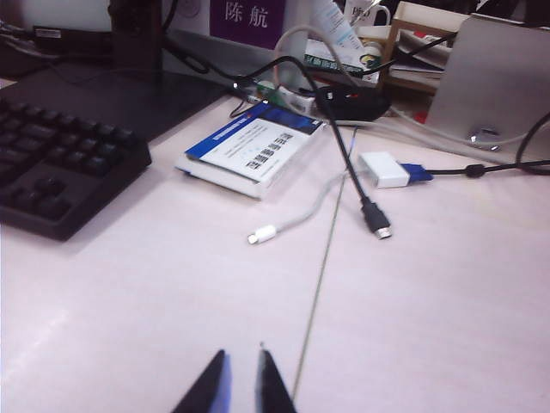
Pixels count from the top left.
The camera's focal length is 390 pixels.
Q1. Give me the difference in range between pixel (222, 24) and pixel (317, 275), the first being farther. (Unit: millimeters)
A1. 250 mm

Q2. What depth does the camera see pixel (337, 397) at in millimeters?
A2. 242 mm

Q3. Give the depth of pixel (118, 34) relative to the camera. (Unit: millimeters)
A3. 556 mm

Q4. What's the distance to pixel (309, 170) from the camera position in millimeters?
A4. 457 mm

Q5. From pixel (217, 137), how far is pixel (309, 170) in millimeters?
A5. 113 mm

